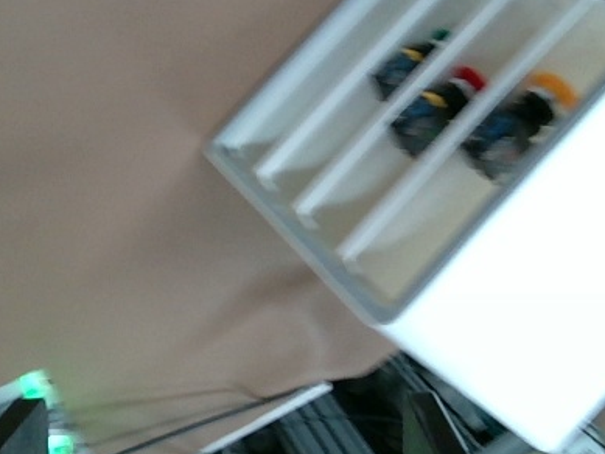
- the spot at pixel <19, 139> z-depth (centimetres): 48.5
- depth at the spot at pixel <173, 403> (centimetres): 74.8
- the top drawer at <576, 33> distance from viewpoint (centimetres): 42.2
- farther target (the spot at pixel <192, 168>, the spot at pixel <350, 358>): spot at pixel <350, 358>
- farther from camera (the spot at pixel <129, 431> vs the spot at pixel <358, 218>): spot at pixel <129, 431>
